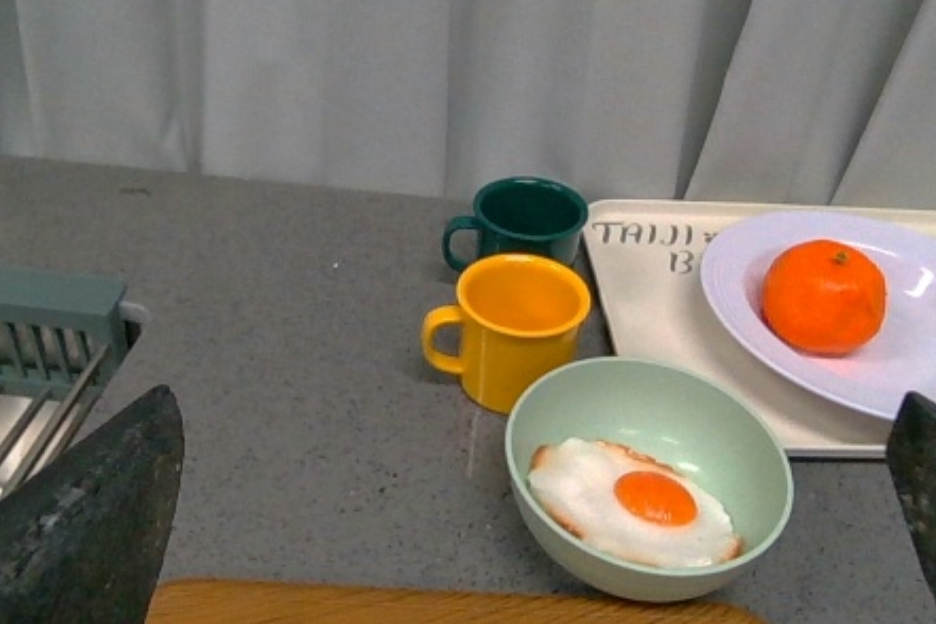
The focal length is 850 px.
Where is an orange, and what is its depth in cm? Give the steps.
Position in the image: (822, 287)
Edge pixels: (824, 240), (824, 353)
Size in pixels = 353 − 240 = 113 px
Physical size ≈ 7.1 cm
Depth = focal length × physical size / size in pixels = 850 × 7.1 / 113 = 53.4 cm
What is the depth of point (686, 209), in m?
0.68
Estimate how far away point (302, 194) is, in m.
0.71
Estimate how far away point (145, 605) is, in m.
0.09
